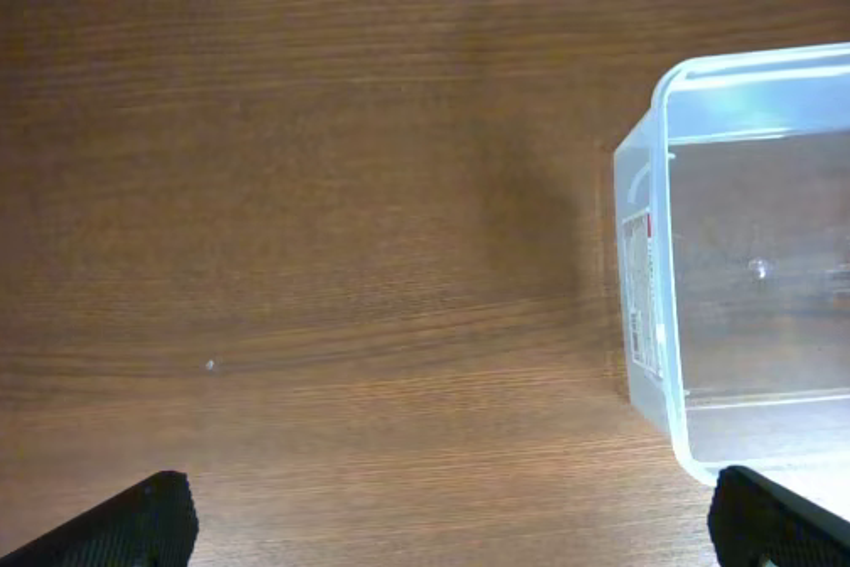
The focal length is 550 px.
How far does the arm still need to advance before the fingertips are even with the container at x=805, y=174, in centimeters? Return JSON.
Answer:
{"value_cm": 26.1}
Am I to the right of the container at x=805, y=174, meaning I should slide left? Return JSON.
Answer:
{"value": false}
